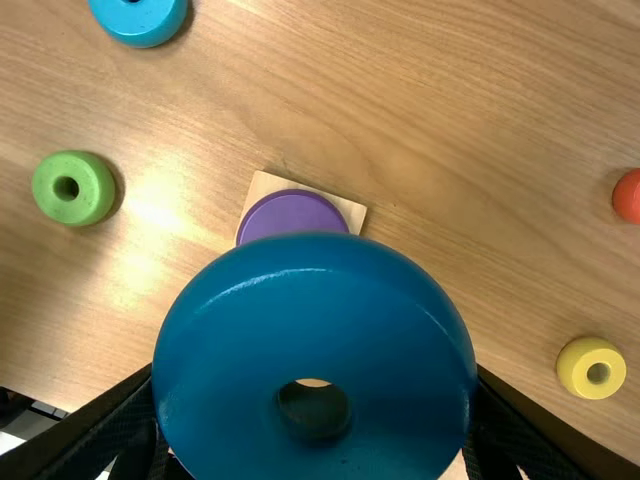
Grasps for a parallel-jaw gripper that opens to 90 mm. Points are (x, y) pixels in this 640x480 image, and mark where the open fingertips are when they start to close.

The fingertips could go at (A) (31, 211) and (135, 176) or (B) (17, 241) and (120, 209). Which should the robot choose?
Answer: A

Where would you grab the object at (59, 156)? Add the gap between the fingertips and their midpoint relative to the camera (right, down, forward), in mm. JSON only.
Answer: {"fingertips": [[75, 137], [87, 238]], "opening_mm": 74, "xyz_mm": [-170, -39, 281]}

